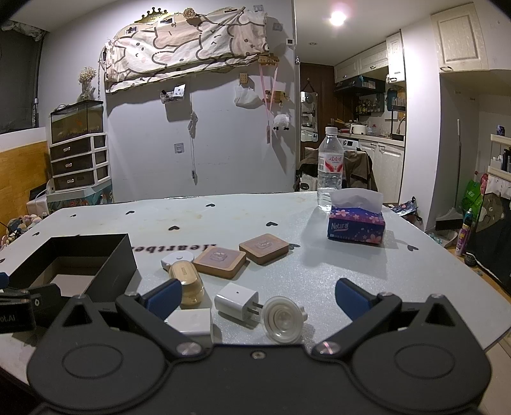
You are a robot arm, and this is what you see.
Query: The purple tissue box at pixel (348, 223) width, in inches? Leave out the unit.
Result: 2.7
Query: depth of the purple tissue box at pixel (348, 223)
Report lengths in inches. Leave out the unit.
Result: 18.0
